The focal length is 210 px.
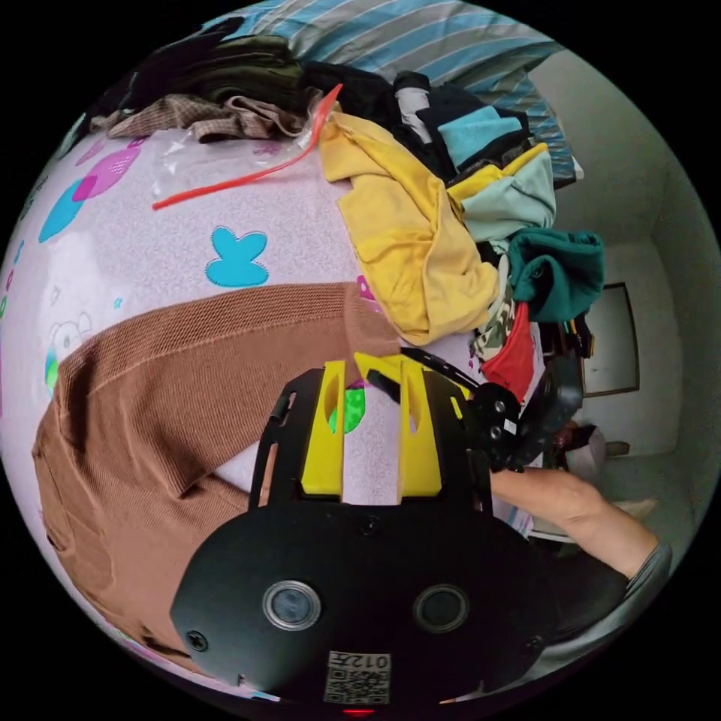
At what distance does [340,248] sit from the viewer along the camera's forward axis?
11.70 inches

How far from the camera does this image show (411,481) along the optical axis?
0.211ft

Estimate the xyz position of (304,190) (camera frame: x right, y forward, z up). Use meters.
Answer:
(-0.097, 0.268, 0.292)

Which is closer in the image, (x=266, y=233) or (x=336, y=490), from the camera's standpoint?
(x=336, y=490)

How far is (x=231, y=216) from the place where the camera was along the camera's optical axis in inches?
8.09

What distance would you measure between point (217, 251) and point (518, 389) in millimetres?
776

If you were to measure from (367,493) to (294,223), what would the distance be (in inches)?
16.09

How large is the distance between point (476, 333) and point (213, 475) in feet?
1.897

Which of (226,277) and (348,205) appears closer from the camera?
(226,277)

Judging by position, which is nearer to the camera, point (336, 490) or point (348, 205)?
point (336, 490)

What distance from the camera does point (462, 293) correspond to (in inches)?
11.66

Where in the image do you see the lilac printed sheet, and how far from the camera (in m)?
(285, 218), 0.248 m

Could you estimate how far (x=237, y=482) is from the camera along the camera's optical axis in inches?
7.56

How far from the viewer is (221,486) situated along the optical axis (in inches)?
6.93

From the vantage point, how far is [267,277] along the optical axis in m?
0.234

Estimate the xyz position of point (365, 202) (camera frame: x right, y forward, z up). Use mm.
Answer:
(3, 288, 273)

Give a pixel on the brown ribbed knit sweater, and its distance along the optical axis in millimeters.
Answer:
(188,375), 175 millimeters

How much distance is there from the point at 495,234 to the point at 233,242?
0.539 meters

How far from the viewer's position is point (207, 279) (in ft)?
0.630
